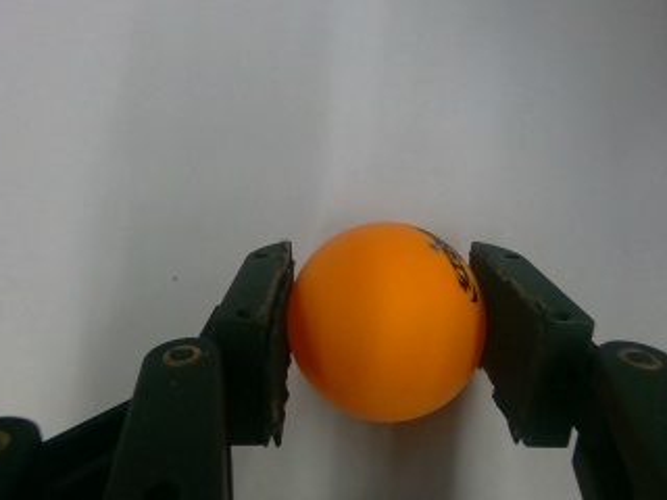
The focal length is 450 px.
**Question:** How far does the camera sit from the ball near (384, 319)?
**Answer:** around 69 millimetres

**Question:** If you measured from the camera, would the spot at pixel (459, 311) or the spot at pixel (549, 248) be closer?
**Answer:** the spot at pixel (459, 311)

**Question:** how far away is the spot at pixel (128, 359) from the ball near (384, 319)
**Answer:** around 91 millimetres

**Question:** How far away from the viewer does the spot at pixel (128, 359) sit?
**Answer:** around 129 millimetres

